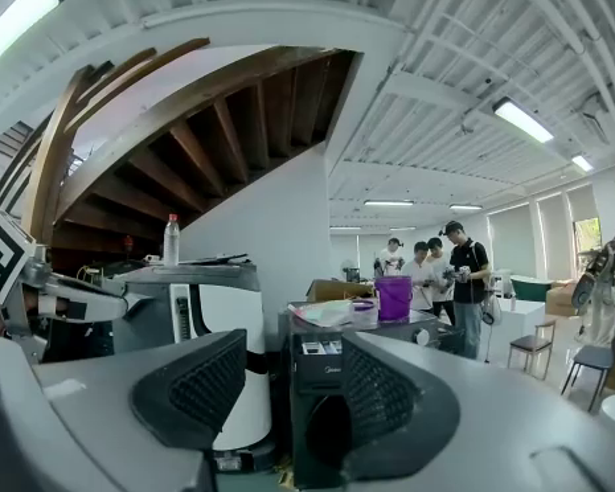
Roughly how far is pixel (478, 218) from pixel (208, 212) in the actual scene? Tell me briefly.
I get 6.26 meters.

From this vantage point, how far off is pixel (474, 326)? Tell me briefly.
About 1.75 meters from the camera.

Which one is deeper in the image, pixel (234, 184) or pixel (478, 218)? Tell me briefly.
Pixel (478, 218) sits farther back.

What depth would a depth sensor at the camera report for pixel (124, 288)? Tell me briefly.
0.59 meters or so.

